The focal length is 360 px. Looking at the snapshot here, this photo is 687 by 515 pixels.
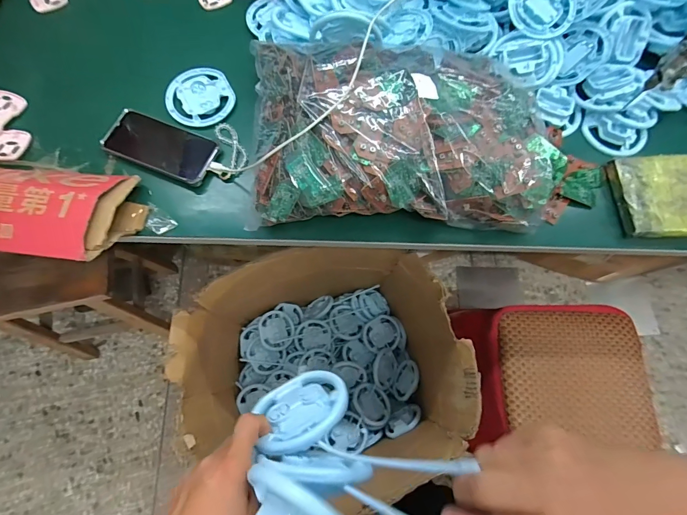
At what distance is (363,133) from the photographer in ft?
1.51

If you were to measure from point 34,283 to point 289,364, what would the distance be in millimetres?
624

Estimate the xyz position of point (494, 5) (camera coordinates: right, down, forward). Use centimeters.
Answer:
(26.3, -43.8, 62.7)

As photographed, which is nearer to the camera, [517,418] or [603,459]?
[603,459]

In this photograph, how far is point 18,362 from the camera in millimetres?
1157

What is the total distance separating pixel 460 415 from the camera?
64.4 cm

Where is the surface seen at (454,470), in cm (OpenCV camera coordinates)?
(7.2, 13.7, 23.3)

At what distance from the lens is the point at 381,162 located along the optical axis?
449mm

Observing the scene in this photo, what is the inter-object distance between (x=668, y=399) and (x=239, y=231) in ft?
5.05

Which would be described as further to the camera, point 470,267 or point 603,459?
point 470,267

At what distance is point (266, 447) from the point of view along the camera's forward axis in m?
0.33

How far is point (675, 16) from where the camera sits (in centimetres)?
59.4

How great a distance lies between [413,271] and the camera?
71.5 centimetres

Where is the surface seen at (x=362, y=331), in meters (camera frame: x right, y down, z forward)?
(0.052, 0.205, 1.006)

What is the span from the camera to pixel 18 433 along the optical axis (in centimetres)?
109.9

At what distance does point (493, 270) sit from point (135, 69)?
1162mm

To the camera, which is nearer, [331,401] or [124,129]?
[331,401]

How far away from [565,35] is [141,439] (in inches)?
56.89

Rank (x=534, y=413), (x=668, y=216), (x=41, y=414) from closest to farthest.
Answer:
1. (x=668, y=216)
2. (x=534, y=413)
3. (x=41, y=414)

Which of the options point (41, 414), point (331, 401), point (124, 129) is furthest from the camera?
point (41, 414)

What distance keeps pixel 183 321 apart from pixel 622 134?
794mm

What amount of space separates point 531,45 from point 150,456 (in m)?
1.38

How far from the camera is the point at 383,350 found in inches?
38.40
